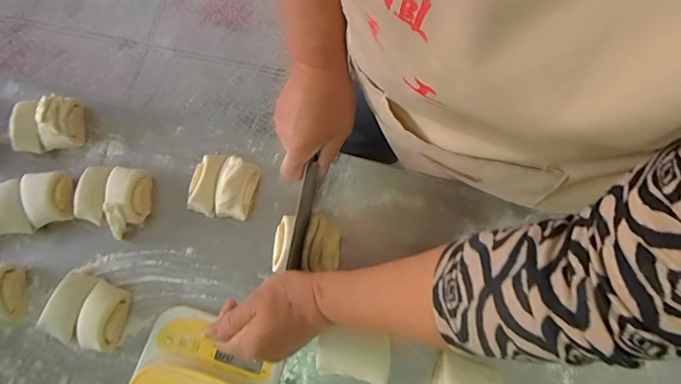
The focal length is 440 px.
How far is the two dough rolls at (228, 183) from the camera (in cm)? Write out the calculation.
Endpoints: (190, 182), (255, 198)
Real span ≈ 7.7 cm
Apparent span = sqrt((255 - 190)^2 + (198 - 182)^2) = 67 px
Distance = focal length * real span / apparent span = 440 * 7.7 / 67 = 50.6 cm
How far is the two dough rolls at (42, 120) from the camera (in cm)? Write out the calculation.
Endpoints: (8, 125), (85, 125)
Real span ≈ 9.3 cm
Apparent span = 85 - 8 = 77 px
Distance = focal length * real span / apparent span = 440 * 9.3 / 77 = 53.1 cm
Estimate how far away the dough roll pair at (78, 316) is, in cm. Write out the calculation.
Endpoints: (51, 294), (123, 331)
Real span ≈ 8.9 cm
Apparent span = sqrt((123 - 51)^2 + (331 - 294)^2) = 81 px
Distance = focal length * real span / apparent span = 440 * 8.9 / 81 = 48.3 cm
